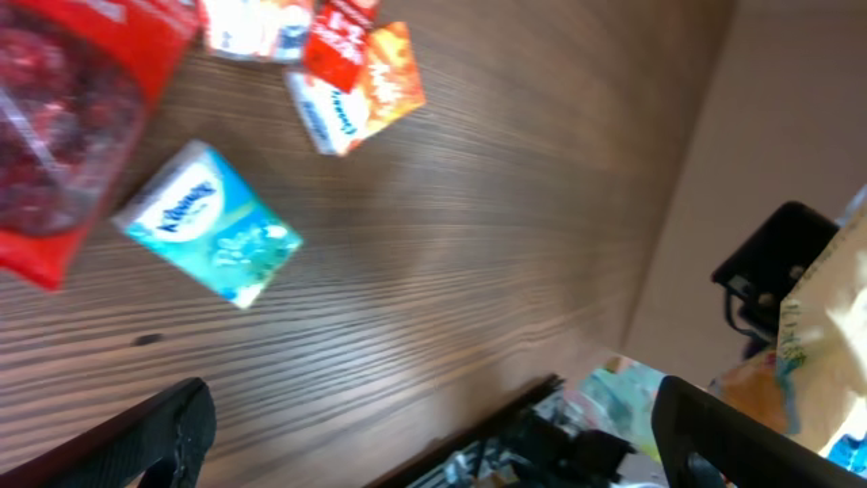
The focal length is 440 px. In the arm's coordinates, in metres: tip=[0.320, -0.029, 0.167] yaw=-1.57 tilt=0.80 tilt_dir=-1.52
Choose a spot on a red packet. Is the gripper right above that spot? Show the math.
Red packet: pixel (56, 122)
Spot straight below the gripper: (183, 219)
Error right in the picture ≈ -0.034 m
Error up in the picture ≈ 0.048 m
Picture right, in the arm's axes = (cos(yaw), sin(yaw)) = (cos(-1.57), sin(-1.57)) = (0.001, -1.000)
Picture up, in the arm's axes = (-sin(yaw), cos(yaw)) = (1.000, 0.001)
Move = error right × picture right + error up × picture up = -0.034 × (0.001, -1.000) + 0.048 × (1.000, 0.001) = (0.048, 0.034) m
New position = tip + move = (0.320, -0.029) + (0.048, 0.034) = (0.368, 0.005) m
Distance to move = √(0.048² + 0.034²) = 0.059 m
Lined up (within 0.02 m)? 0.059 ≥ 0.02, so no
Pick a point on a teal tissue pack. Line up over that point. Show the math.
Teal tissue pack: pixel (210, 222)
Spot straight below the gripper: (183, 219)
Error right in the picture ≈ 0.011 m
Error up in the picture ≈ -0.005 m
Picture right, in the arm's axes = (cos(yaw), sin(yaw)) = (cos(-1.57), sin(-1.57)) = (0.001, -1.000)
Picture up, in the arm's axes = (-sin(yaw), cos(yaw)) = (1.000, 0.001)
Move = error right × picture right + error up × picture up = 0.011 × (0.001, -1.000) + (-0.005) × (1.000, 0.001) = (-0.005, -0.011) m
New position = tip + move = (0.320, -0.029) + (-0.005, -0.011) = (0.315, -0.040) m
Distance to move = √((-0.005)² + (-0.011)²) = 0.012 m
Lined up before the move (within 0.02 m)? 0.012 < 0.02, so yes
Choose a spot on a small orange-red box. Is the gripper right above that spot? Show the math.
Small orange-red box: pixel (361, 82)
Spot straight below the gripper: (183, 219)
Error right in the picture ≈ 0.101 m
Error up in the picture ≈ 0.053 m
Picture right, in the arm's axes = (cos(yaw), sin(yaw)) = (cos(-1.57), sin(-1.57)) = (0.001, -1.000)
Picture up, in the arm's axes = (-sin(yaw), cos(yaw)) = (1.000, 0.001)
Move = error right × picture right + error up × picture up = 0.101 × (0.001, -1.000) + 0.053 × (1.000, 0.001) = (0.053, -0.101) m
New position = tip + move = (0.320, -0.029) + (0.053, -0.101) = (0.373, -0.130) m
Distance to move = √(0.053² + (-0.101)²) = 0.114 m
Lined up (within 0.02 m)? 0.114 ≥ 0.02, so no
